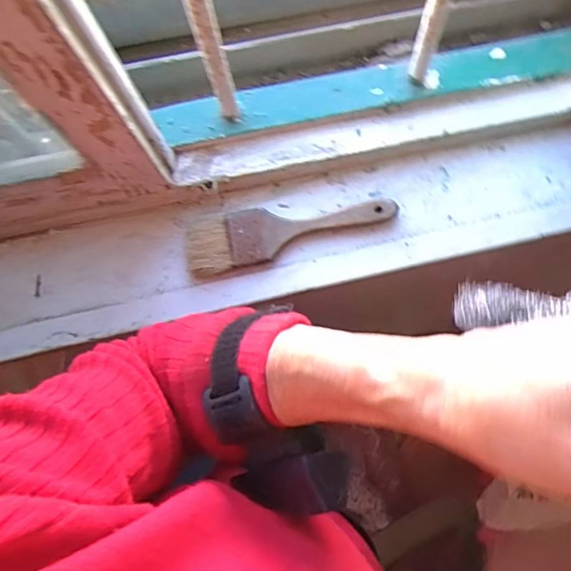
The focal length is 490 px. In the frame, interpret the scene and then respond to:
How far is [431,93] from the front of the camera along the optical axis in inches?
15.82

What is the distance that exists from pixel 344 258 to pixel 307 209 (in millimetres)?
53

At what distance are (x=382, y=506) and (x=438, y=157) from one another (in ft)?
3.237

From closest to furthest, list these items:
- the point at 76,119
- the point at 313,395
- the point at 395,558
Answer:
the point at 313,395 < the point at 76,119 < the point at 395,558

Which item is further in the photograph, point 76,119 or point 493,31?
point 493,31

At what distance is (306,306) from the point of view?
1.369 ft

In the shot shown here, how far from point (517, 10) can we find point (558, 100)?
0.373ft

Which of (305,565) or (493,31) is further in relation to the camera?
(493,31)

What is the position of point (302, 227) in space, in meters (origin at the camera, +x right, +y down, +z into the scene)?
(0.014, -0.049, 0.406)

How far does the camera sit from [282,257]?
1.346ft

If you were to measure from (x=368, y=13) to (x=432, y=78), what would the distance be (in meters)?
0.119

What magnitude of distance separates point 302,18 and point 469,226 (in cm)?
26.1

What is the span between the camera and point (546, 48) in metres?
0.402

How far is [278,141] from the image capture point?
1.333 ft

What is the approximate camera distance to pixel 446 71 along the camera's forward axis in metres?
0.402

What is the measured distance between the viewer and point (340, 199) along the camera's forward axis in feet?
1.382

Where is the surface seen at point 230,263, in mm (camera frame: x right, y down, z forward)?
(-44, -19, 404)

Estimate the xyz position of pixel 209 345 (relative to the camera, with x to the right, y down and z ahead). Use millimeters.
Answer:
(-42, 32, 277)

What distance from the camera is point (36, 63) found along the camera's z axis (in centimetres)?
25.0

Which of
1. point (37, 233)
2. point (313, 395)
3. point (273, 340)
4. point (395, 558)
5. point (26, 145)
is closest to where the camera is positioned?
point (313, 395)

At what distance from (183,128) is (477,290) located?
0.877 feet

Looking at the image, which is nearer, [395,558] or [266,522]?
[266,522]

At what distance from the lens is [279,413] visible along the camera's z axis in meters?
0.251
